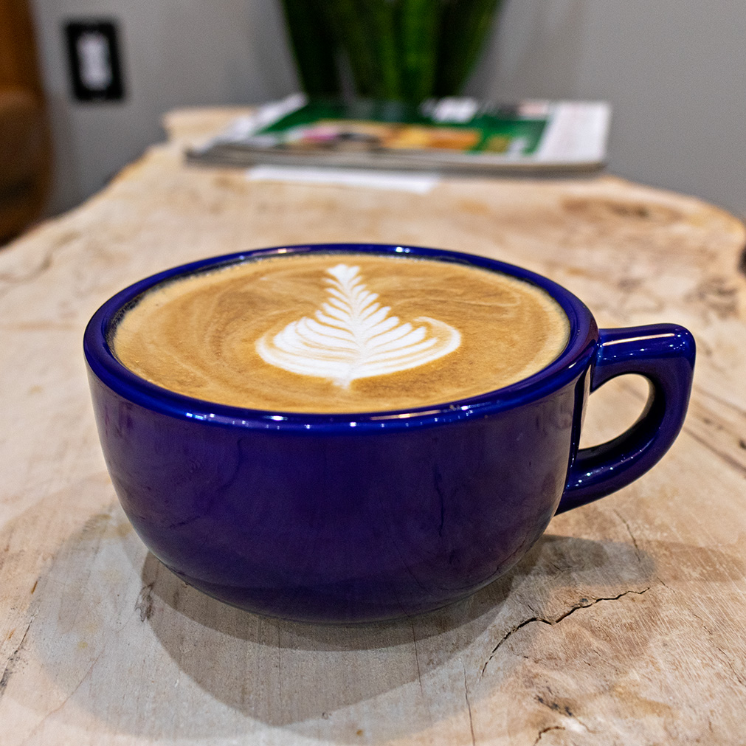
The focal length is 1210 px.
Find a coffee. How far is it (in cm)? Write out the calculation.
Location: (339, 334)
Edge pixels: (115, 338), (566, 327)
Apparent size = sqrt((566 - 115)^2 + (338 - 327)^2) = 451 px
Real size ≈ 11.3 cm
Depth = focal length * real size / apparent size = 1210 * 11.3 / 451 = 30.3 cm
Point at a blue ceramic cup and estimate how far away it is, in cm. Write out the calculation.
Location: (375, 468)
Edge pixels: (120, 499), (679, 427)
Apparent size = sqrt((679 - 120)^2 + (499 - 427)^2) = 564 px
Real size ≈ 12.3 cm
Depth = focal length * real size / apparent size = 1210 * 12.3 / 564 = 26.4 cm
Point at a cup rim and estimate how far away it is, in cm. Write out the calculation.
Location: (337, 422)
Edge pixels: (87, 358), (595, 347)
Apparent size = sqrt((595 - 87)^2 + (358 - 347)^2) = 508 px
Real size ≈ 11.0 cm
Depth = focal length * real size / apparent size = 1210 * 11.0 / 508 = 26.2 cm
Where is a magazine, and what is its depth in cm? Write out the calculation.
Location: (416, 136)
Edge pixels: (187, 153), (607, 136)
Apparent size = sqrt((607 - 187)^2 + (153 - 136)^2) = 420 px
Real size ≈ 26.2 cm
Depth = focal length * real size / apparent size = 1210 * 26.2 / 420 = 75.5 cm
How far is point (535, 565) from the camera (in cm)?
31.3
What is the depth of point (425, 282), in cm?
33.9
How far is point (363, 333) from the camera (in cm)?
30.7
